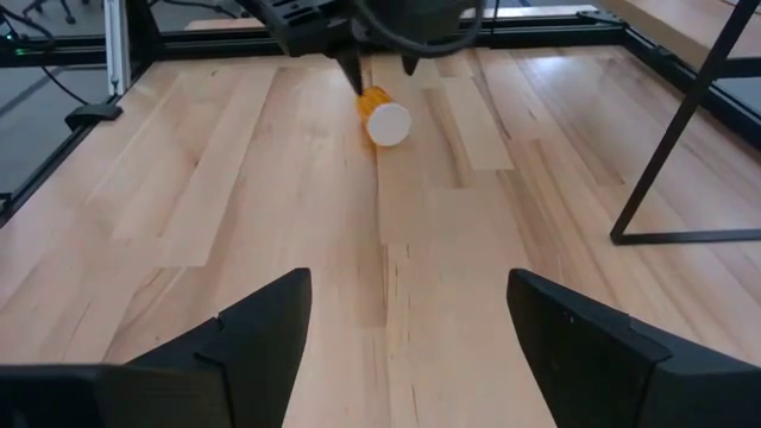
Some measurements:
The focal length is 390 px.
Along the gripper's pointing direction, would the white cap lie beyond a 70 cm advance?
no

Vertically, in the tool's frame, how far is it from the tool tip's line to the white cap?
0.8 cm up

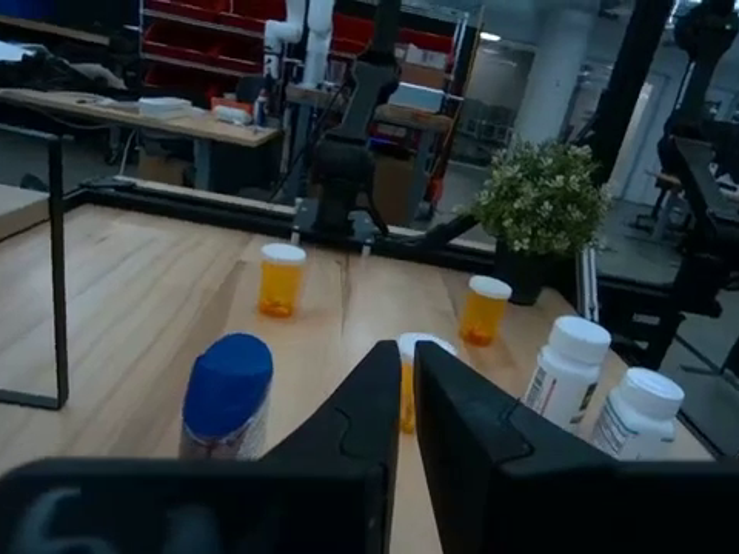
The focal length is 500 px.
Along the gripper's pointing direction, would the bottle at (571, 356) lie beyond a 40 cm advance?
no

